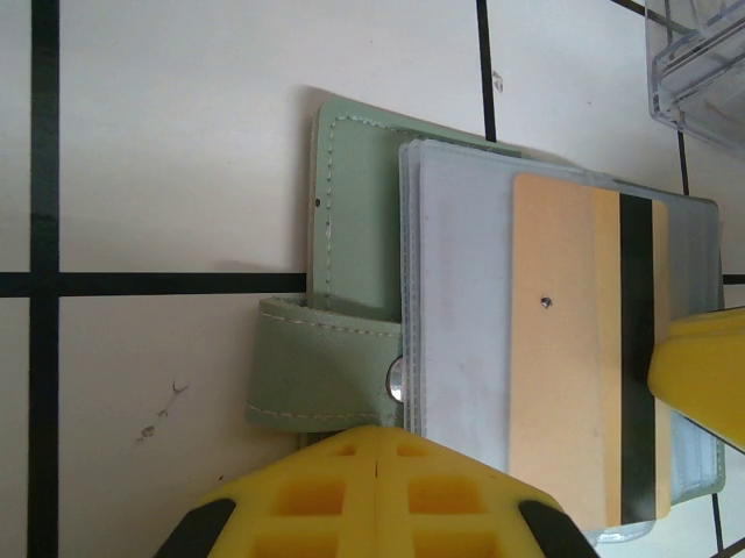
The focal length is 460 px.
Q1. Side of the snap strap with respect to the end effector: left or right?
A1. Left

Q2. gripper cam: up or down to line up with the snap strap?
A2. Up

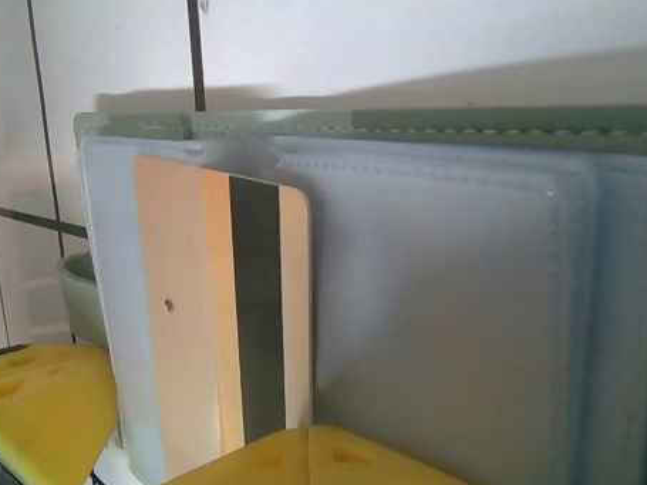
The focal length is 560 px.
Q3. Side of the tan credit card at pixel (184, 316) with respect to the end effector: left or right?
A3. Left

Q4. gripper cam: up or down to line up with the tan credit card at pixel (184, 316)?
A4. Up

